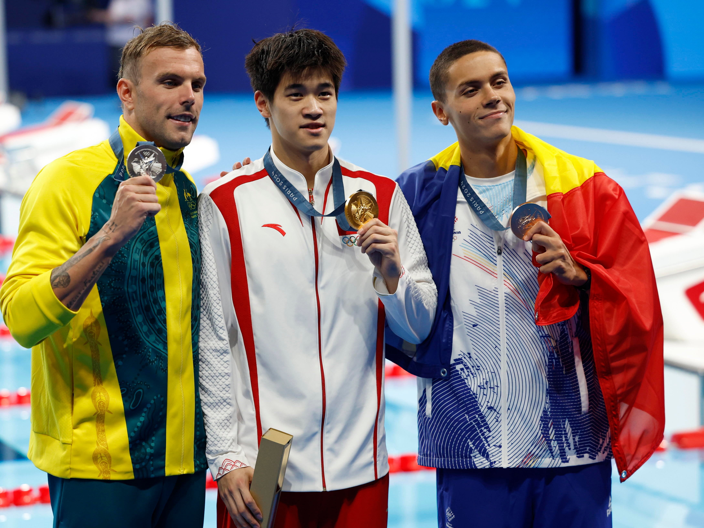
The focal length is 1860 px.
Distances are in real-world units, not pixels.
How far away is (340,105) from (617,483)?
36140mm

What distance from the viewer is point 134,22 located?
150 ft

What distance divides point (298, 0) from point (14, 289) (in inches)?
1844

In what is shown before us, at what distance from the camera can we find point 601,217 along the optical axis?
16.0ft

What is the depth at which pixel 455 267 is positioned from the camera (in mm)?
5039

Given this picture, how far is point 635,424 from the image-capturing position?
190 inches

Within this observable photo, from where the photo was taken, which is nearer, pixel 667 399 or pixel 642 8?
pixel 667 399

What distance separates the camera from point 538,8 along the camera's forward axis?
174 feet

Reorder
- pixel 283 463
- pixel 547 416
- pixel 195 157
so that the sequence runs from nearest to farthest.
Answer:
1. pixel 283 463
2. pixel 547 416
3. pixel 195 157

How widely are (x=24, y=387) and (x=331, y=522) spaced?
7.50 meters

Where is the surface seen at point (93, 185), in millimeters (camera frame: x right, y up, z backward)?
(-631, 191, -4534)

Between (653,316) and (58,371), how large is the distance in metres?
1.53

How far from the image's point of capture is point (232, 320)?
4632 millimetres

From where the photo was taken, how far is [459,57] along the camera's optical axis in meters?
5.07

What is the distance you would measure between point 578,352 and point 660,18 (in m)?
44.5

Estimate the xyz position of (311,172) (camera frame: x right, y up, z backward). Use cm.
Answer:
(-11, 24, -482)

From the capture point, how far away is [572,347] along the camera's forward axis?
5013 millimetres

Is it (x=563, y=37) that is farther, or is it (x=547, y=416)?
(x=563, y=37)

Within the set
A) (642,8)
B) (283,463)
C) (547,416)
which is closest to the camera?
(283,463)

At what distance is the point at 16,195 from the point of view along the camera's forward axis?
65.6ft

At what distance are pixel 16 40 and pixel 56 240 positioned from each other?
43759mm

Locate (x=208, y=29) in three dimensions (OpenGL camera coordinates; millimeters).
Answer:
(-3965, 6478, -51432)

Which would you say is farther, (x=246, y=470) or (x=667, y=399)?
(x=667, y=399)
